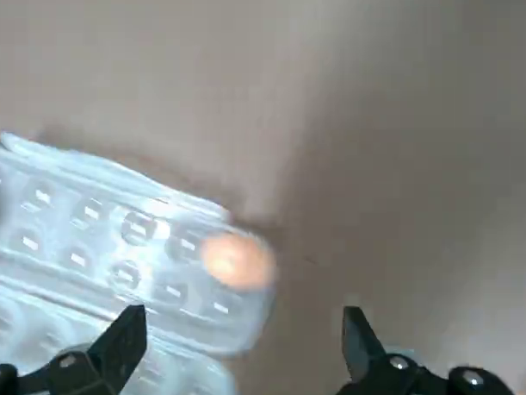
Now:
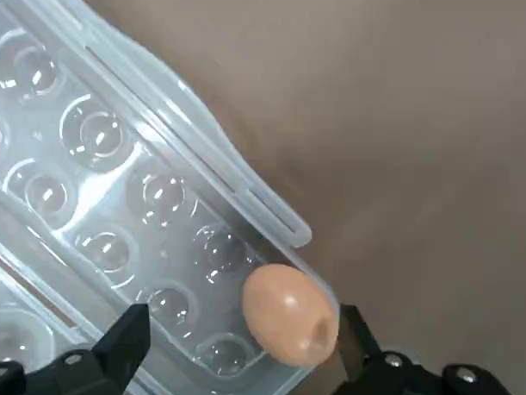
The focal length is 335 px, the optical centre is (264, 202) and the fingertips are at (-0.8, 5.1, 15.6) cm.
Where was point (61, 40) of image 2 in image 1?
[42, 168]
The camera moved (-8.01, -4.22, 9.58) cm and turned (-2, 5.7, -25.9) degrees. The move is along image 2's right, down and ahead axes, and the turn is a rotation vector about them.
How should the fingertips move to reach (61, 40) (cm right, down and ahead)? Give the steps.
Same point in image 1: (42, 168)
Lens distortion: small
Without the rotation = (42, 168) rotated by (2, -5.7, 25.9) degrees = (33, 44)
Shift in x = 33 - 61 = -28 px
Pixels from centre = 33 - 264 = -231 px
Depth = (focal length · move right - pixels from centre · move ahead) / shift = (335 · (-8.01) - (-231) · 9.58) / (-28) = (-2683.35 - (-2212.98)) / (-28) = -470.37 / (-28) = 16.8 cm
Right of the camera = (x - centre x) · depth / focal length = (61 - 264) · 16.8 / 335 = -10.2 cm
Down from the camera = (y - centre y) · depth / focal length = (40 - 202) · 16.8 / 335 = -8.1 cm
Offset = (right, down, depth) - fingertips = (-10.2, -8.1, 16.8) - (-0.8, 5.1, 15.6) = (-9.4, -13.2, 1.2) cm
Would the fingertips close on that exact spot? no
